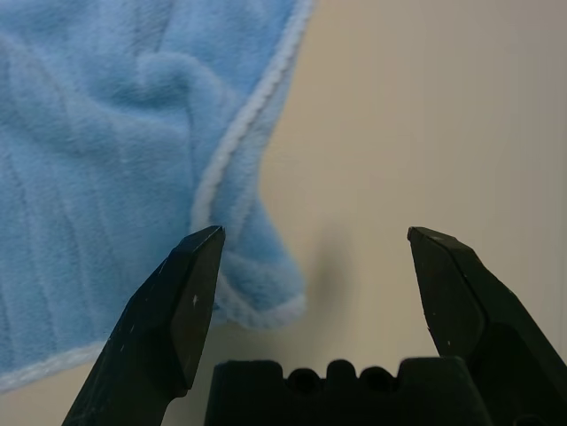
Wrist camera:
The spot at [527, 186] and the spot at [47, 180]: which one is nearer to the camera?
The spot at [47, 180] is closest.
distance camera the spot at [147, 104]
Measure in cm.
14 centimetres.
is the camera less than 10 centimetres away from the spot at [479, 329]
Yes
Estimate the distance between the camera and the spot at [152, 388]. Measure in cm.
Roughly 7 centimetres.
